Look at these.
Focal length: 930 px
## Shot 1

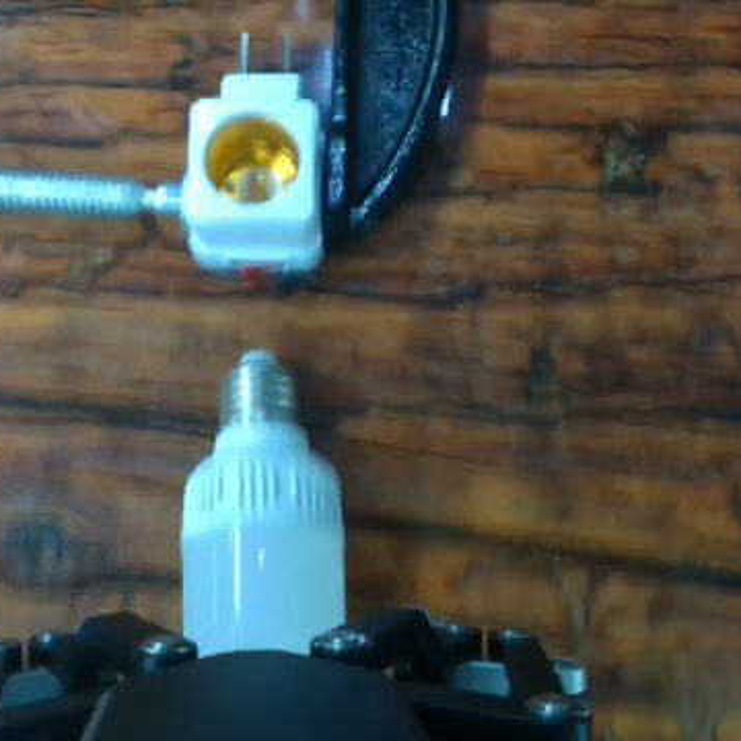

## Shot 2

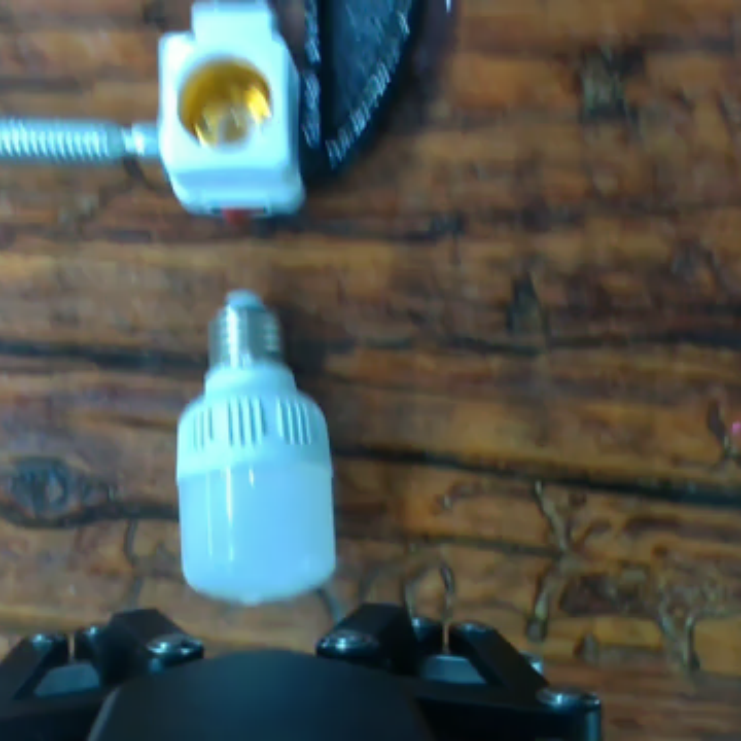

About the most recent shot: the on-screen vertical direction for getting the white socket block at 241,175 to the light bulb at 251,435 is down
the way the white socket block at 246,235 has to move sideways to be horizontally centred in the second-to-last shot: right.
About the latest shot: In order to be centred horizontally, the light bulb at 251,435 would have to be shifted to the right.
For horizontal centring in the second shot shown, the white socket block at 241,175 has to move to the right.
